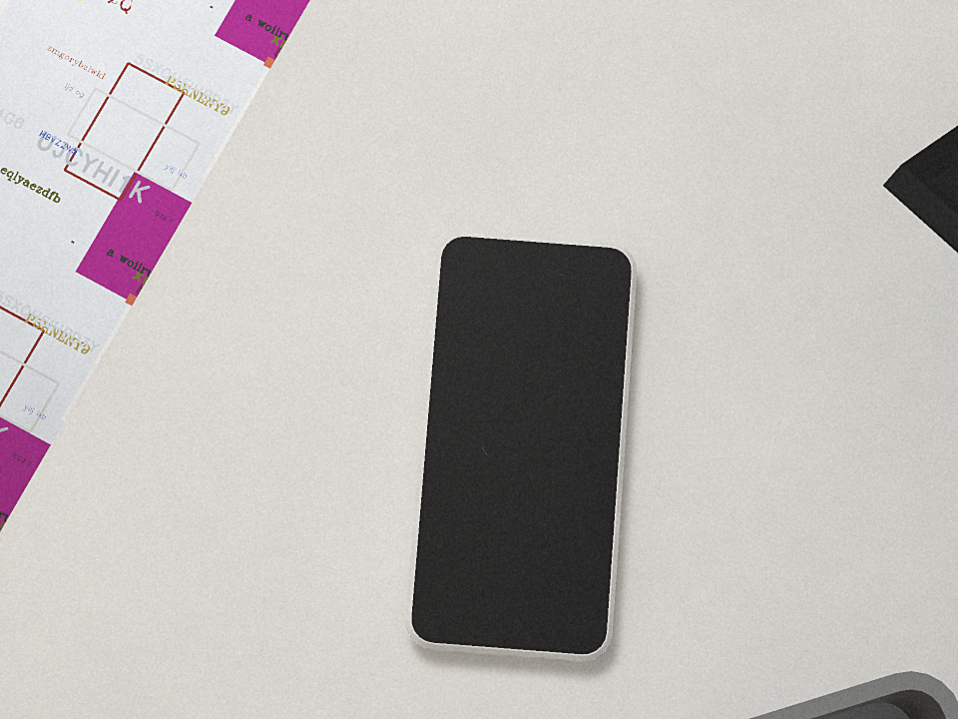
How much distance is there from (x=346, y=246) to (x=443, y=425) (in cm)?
7.4

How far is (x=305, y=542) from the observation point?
90.3 centimetres

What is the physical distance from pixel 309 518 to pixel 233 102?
2.481 feet

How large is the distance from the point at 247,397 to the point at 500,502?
0.10m

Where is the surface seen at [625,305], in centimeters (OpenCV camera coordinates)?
(5.0, -1.9, 91.1)

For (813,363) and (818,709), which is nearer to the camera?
(818,709)

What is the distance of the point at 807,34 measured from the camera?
0.94 meters

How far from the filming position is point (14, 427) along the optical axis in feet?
5.20

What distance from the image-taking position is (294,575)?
901 millimetres

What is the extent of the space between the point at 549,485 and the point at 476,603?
0.155 ft

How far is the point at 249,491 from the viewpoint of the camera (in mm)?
907

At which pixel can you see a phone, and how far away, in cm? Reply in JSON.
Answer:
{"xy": [522, 447], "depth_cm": 90.2}

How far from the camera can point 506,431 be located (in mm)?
903

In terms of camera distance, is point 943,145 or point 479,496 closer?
point 943,145

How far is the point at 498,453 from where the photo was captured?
90.1 centimetres

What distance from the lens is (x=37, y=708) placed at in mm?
892

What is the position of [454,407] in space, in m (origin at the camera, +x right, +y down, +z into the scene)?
(-0.008, 0.017, 0.904)

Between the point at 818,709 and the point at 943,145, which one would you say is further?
the point at 818,709
